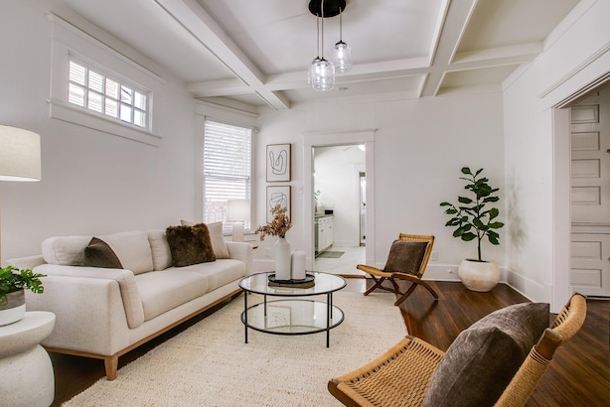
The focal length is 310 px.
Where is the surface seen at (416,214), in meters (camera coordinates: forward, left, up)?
(4.58, -1.67, -0.17)

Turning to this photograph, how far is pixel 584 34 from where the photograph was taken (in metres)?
2.57

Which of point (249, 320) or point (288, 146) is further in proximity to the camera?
point (288, 146)

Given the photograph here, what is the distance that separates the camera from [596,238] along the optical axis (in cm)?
356

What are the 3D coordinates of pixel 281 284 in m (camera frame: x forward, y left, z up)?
(2.57, 0.20, -0.68)

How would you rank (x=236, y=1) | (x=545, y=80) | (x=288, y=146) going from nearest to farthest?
1. (x=236, y=1)
2. (x=545, y=80)
3. (x=288, y=146)

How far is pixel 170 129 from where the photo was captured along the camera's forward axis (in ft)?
13.4

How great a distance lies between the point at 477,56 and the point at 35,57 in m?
4.17

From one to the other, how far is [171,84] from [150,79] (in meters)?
0.39

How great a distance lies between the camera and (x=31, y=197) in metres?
2.41

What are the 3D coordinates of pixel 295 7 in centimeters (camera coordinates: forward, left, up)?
(270, 8, 173)

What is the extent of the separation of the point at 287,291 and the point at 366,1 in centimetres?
251

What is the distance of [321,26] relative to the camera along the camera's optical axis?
296 cm

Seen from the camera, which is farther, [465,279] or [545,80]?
[465,279]

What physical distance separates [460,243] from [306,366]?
11.0ft

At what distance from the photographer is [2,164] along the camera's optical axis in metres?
1.78

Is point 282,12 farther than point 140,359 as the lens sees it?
Yes

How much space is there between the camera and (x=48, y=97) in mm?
2551

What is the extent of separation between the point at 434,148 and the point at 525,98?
121 centimetres

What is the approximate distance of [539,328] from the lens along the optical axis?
3.34 feet

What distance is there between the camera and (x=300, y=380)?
1.85 m

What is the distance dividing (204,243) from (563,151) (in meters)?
3.80

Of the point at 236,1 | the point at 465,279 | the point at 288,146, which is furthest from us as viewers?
the point at 288,146
